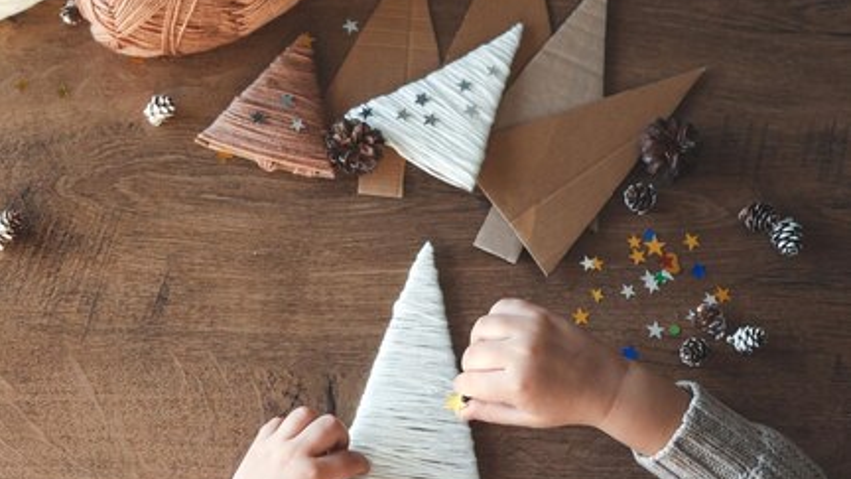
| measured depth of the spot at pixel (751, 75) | 95.2 cm |
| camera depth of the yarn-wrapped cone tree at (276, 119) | 94.3 cm |
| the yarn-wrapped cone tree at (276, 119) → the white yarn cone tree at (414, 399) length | 16.3 cm |
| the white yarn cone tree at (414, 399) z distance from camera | 92.0 cm |
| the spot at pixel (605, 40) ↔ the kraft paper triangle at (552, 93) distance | 4.3 cm |
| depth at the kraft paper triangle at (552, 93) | 95.0 cm |
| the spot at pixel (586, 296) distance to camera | 93.3 cm |
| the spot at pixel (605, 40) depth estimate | 95.9 cm |
